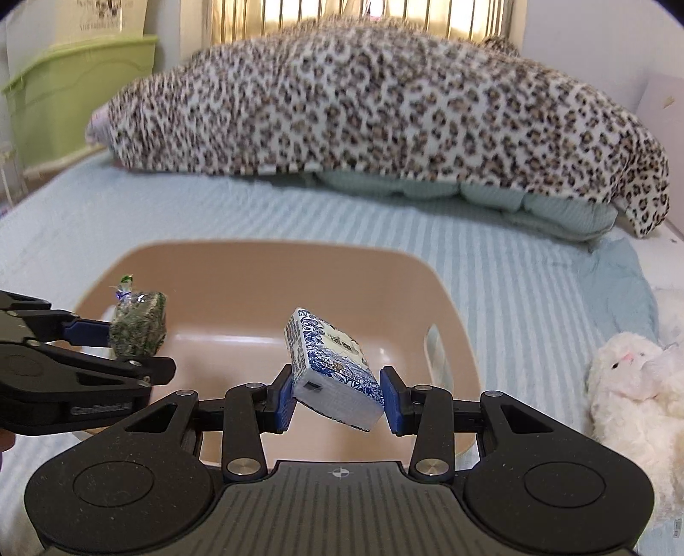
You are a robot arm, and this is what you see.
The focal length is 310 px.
farther item, the surface at (344,145) vs the bedsheet at (534,291) - The surface at (344,145).
line length the bedsheet at (534,291) to the surface at (612,330) - 15.6 centimeters.
nearest pick (the surface at (237,400), the surface at (478,207)) - The surface at (237,400).
the surface at (192,266) z-depth - 28.3 centimeters.
the surface at (377,368) vs the surface at (313,362) farther - The surface at (377,368).
depth at the surface at (612,330) - 36.2 centimeters.
d(the surface at (478,207), the surface at (344,145)) - 31.0 centimeters.
